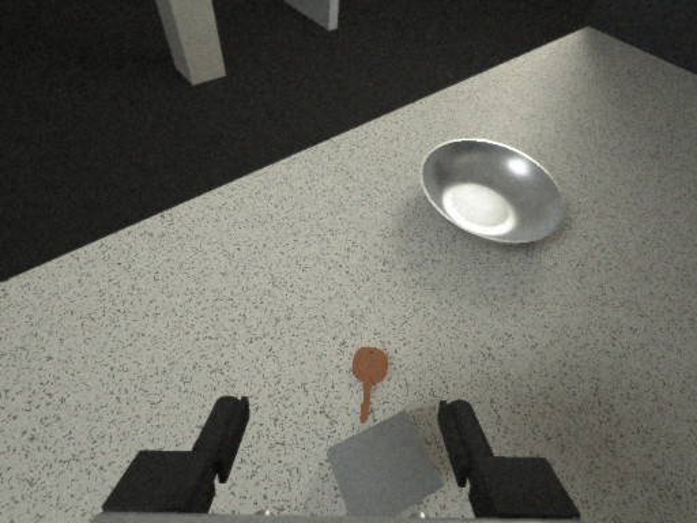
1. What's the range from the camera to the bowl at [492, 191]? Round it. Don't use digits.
thirty-nine centimetres
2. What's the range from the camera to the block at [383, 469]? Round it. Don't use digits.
twenty-one centimetres
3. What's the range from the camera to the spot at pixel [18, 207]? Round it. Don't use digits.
one hundred thirty-two centimetres
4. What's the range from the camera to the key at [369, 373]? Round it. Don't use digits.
twenty-six centimetres
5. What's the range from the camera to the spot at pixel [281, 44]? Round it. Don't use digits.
two hundred twenty-three centimetres
